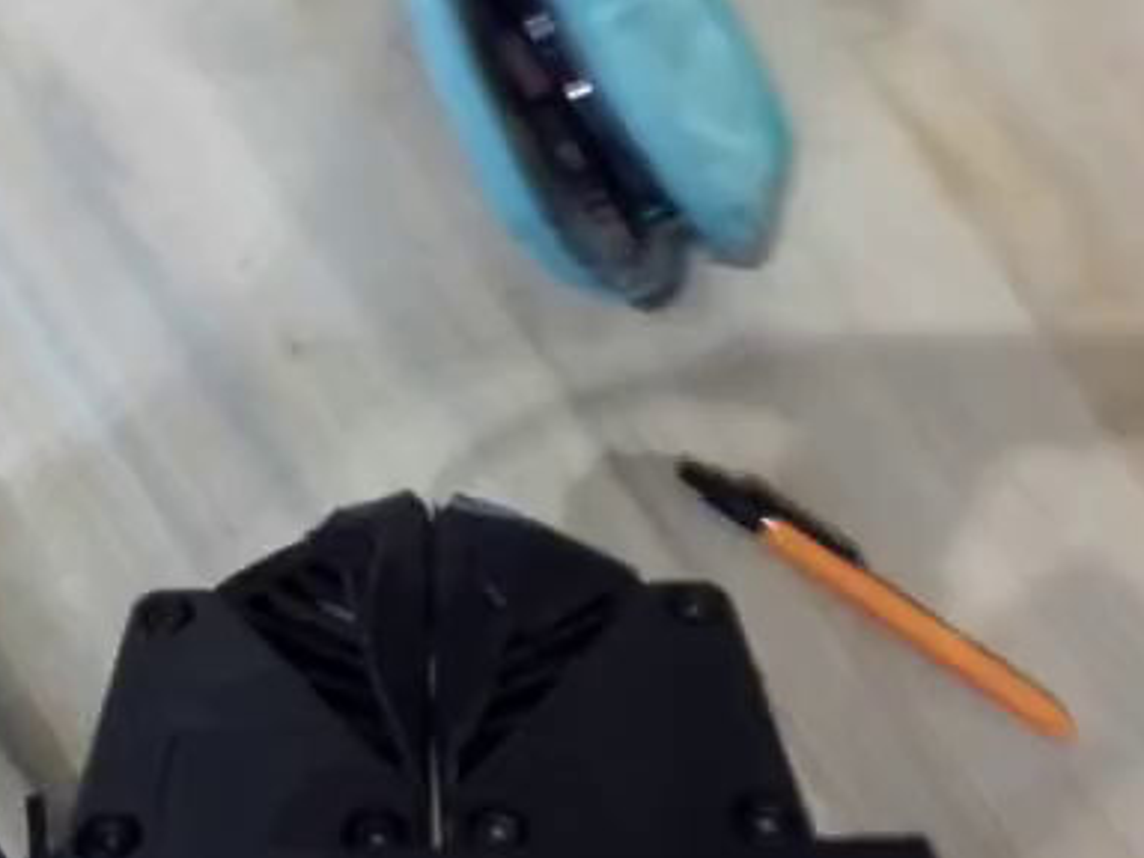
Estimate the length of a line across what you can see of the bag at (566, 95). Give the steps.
Actual span ≈ 7.7 cm
Endpoints: (464, 145), (732, 15)
Apparent span = √((732 - 464)² + (145 - 15)²) = 298 px
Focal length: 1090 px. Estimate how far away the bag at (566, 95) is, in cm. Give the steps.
Depth = focal length × actual span / apparent span = 1090 × 7.7 / 298 = 28.2 cm
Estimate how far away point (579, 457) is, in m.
0.38
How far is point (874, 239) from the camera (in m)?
0.35
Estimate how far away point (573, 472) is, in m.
0.38
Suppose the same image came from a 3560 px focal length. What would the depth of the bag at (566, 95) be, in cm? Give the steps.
Depth = focal length × actual span / apparent span = 3560 × 7.7 / 298 = 92.0 cm
